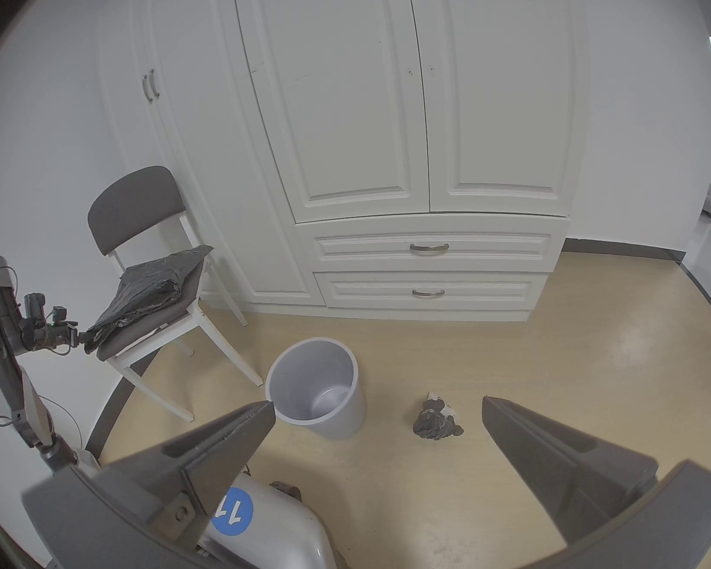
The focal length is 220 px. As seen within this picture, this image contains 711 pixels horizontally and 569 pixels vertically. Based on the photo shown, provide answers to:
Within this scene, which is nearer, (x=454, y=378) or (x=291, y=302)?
(x=454, y=378)

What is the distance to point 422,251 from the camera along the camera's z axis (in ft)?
2.047

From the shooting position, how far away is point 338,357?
0.582 meters

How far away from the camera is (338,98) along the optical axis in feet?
1.387

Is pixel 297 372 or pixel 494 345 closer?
pixel 297 372

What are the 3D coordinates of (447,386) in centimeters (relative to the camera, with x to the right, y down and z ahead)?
(28.5, 31.9, 62.1)

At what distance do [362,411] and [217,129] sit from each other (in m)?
0.903

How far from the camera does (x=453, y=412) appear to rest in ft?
1.726

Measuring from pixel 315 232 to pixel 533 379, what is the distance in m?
0.843

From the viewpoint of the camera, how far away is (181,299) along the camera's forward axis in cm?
49.6

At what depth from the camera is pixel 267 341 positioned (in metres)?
0.928

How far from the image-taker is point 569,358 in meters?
0.550

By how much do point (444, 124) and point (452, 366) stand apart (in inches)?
27.22

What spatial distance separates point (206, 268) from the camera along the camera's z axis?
2.687 feet

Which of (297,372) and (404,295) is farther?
(404,295)

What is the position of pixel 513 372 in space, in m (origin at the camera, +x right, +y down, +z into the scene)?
(0.514, 0.285, 0.589)

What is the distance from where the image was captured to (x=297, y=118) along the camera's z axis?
47.0cm

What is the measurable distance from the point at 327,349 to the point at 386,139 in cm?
54.6

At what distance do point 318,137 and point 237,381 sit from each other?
881 mm

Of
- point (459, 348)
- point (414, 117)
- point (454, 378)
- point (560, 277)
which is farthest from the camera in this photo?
point (560, 277)

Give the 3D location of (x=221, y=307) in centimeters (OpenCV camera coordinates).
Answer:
(-75.1, 12.4, 114.8)

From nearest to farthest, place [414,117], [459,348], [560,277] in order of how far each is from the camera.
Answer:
[414,117]
[459,348]
[560,277]

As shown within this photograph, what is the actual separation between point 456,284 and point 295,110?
2.218 feet
